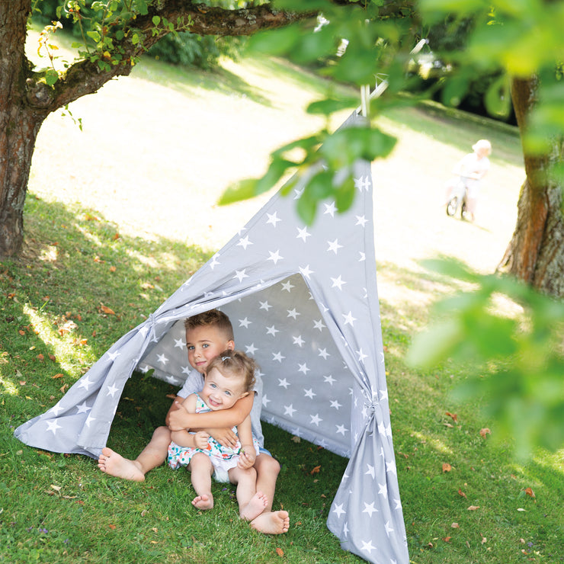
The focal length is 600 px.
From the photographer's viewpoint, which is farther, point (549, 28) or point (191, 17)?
point (191, 17)

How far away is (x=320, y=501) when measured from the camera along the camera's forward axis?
3.79 meters

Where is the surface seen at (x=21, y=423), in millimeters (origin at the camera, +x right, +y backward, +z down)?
(-1506, -3496, 818)

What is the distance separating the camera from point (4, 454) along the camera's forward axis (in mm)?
3176

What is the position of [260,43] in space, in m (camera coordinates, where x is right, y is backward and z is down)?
(-0.04, -1.05, -0.41)

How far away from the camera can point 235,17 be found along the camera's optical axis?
445 cm

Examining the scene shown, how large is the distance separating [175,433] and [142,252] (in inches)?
142

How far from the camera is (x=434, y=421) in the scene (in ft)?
17.3

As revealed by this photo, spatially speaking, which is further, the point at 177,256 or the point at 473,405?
the point at 177,256

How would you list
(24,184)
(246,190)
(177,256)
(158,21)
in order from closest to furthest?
1. (246,190)
2. (158,21)
3. (24,184)
4. (177,256)

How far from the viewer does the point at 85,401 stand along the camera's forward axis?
3.41m

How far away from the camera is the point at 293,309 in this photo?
4344 mm

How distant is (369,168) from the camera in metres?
3.50

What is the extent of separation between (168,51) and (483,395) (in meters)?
17.2

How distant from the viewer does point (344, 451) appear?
4.33 meters

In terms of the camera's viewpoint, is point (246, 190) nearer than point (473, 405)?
Yes

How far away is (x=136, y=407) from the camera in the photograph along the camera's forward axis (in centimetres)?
416

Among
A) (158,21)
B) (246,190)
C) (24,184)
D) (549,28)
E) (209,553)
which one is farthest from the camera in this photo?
(24,184)

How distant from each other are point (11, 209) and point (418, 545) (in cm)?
396

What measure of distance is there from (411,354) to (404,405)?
480 cm

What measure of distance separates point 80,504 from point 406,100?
8.66ft

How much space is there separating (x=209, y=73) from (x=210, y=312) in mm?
18417

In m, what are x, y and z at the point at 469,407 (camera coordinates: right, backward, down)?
(1.79, -5.78, 1.20)
